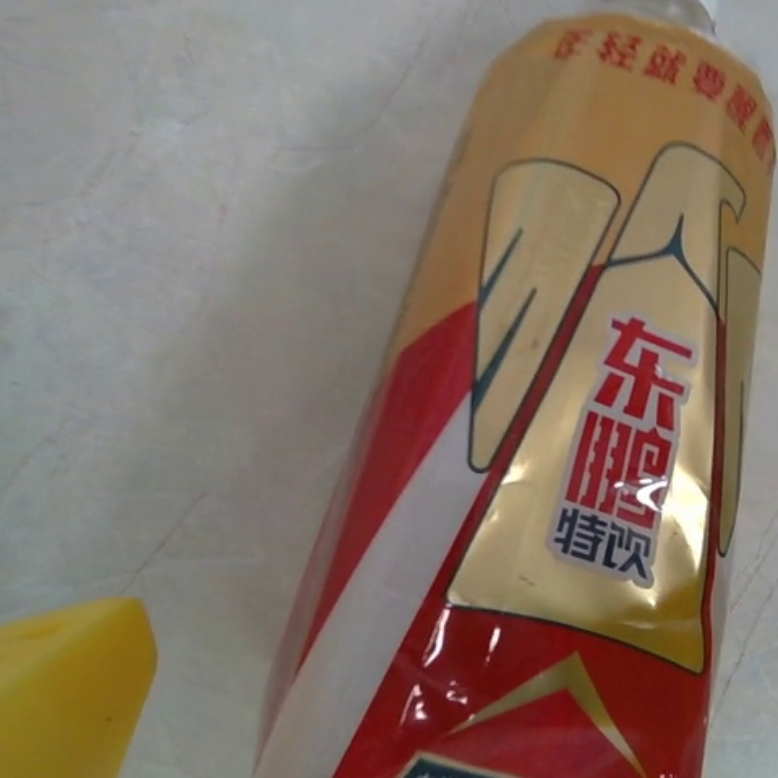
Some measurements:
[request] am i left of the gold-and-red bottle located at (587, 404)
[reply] Yes
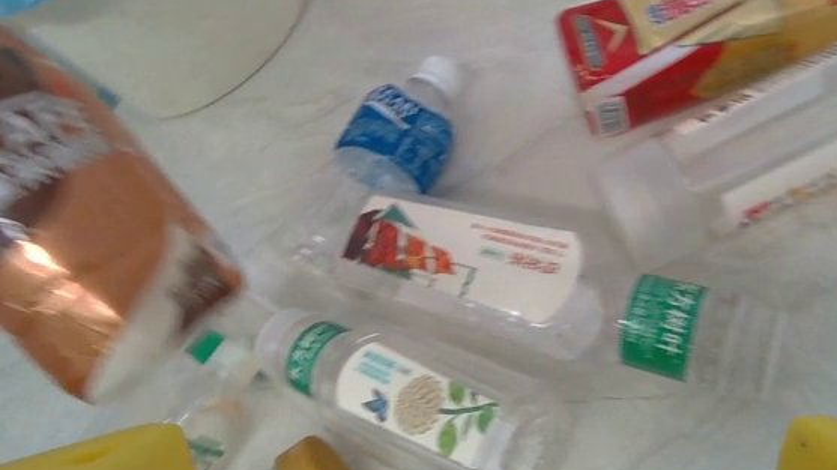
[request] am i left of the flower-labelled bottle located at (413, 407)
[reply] No
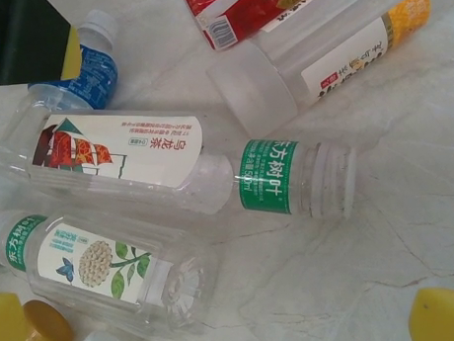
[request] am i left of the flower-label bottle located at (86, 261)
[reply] No
